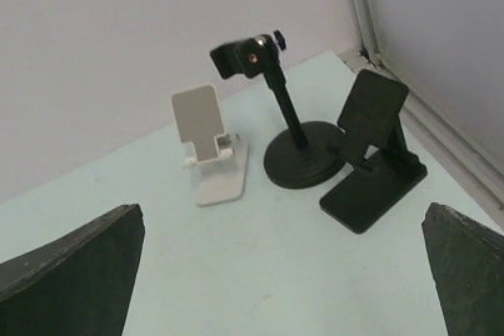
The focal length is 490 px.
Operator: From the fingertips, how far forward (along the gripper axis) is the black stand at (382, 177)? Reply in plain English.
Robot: Approximately 250 millimetres.
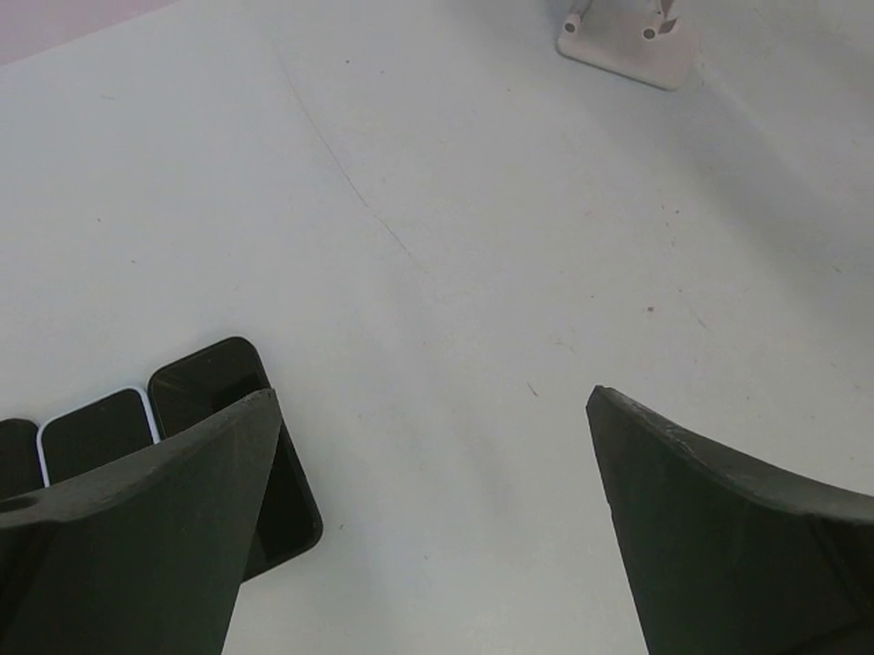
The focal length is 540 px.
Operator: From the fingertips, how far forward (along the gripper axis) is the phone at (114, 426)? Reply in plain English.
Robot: Approximately 93 millimetres.
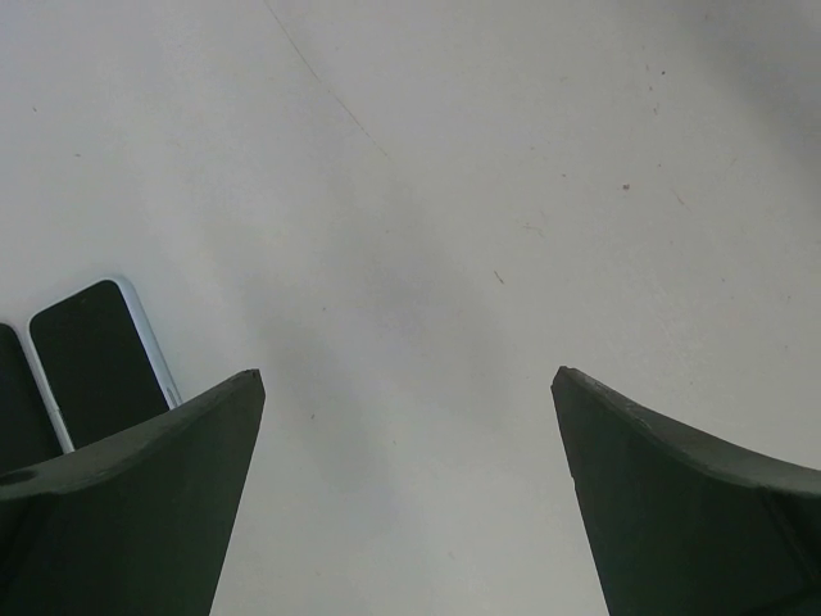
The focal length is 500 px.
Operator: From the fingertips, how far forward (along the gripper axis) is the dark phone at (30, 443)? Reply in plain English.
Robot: Approximately 60 millimetres.
